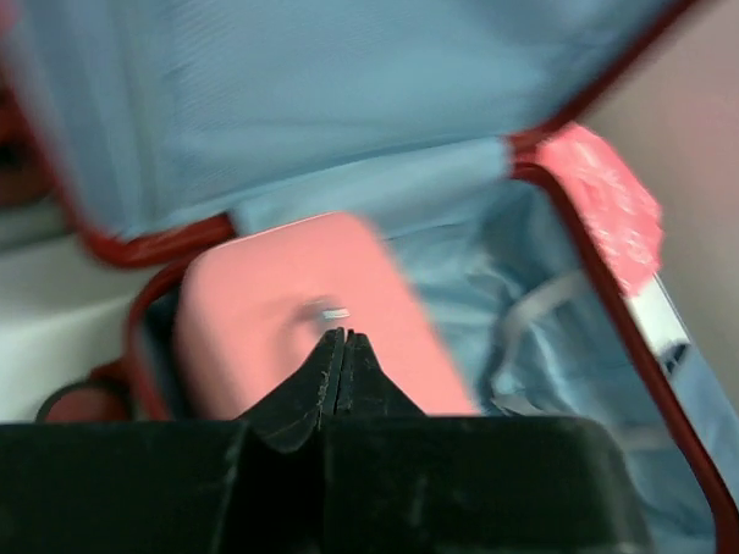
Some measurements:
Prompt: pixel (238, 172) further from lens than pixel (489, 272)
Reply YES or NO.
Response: NO

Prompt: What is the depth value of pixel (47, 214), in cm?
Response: 37.4 cm

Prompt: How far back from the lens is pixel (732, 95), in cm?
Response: 64.9 cm

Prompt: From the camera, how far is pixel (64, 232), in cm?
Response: 37.4 cm

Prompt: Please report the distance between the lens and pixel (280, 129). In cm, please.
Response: 27.3 cm

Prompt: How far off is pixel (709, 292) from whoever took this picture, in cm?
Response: 74.4 cm

